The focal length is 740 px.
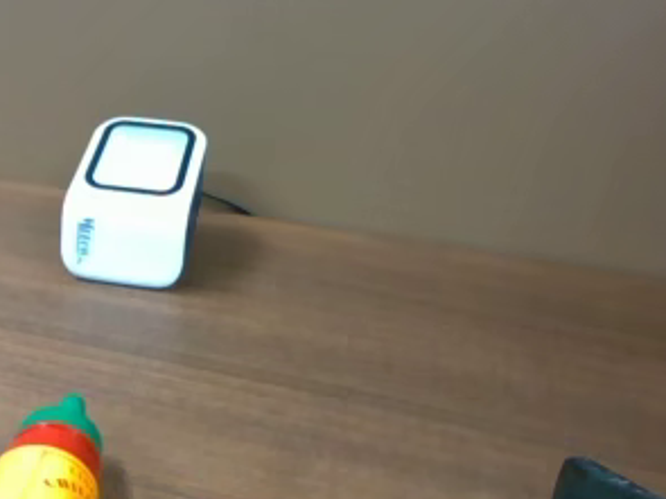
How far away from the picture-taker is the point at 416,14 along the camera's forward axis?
567 mm

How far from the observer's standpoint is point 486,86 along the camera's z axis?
58.8cm

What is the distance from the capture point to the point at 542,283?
1.987 feet

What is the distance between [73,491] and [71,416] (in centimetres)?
5.8

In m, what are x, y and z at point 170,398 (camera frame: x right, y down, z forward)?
(-0.092, 0.084, 0.408)

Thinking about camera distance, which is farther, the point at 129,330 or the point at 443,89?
the point at 443,89

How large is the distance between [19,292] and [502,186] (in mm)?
386

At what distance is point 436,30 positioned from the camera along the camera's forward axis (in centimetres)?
57.1

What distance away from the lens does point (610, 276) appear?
2.084 feet

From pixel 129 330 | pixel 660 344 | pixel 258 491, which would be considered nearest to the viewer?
pixel 258 491

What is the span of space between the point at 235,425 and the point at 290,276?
18.0 centimetres

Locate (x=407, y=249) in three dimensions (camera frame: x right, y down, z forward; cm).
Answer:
(5.8, -0.1, 62.8)

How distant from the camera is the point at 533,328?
0.54 meters

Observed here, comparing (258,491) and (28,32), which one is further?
(28,32)

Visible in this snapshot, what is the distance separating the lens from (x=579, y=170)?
61.3 cm

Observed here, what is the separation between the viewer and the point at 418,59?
0.58m

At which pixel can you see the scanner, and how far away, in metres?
[136, 206], 0.490 metres

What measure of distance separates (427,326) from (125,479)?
0.812 feet
